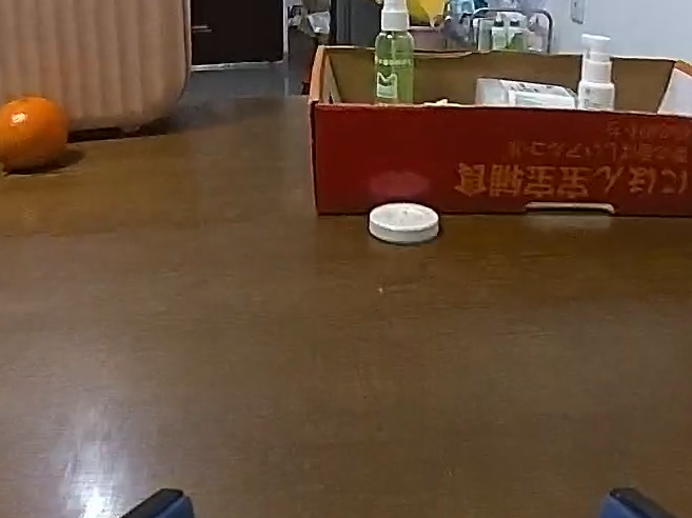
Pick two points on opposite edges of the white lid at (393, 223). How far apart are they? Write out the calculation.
True size ≈ 4.1 cm
Edge pixels: (368, 223), (439, 223)
Size in the image = 439 − 368 = 71 px
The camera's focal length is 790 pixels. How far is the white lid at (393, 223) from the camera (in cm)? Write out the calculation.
Depth = focal length × true size ÷ size in the image = 790 × 4.1 ÷ 71 = 45.6 cm
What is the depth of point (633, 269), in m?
0.43
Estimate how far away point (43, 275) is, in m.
0.41
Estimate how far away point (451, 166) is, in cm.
47.4
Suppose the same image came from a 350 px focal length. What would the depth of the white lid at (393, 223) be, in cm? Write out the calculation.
Depth = focal length × true size ÷ size in the image = 350 × 4.1 ÷ 71 = 20.2 cm
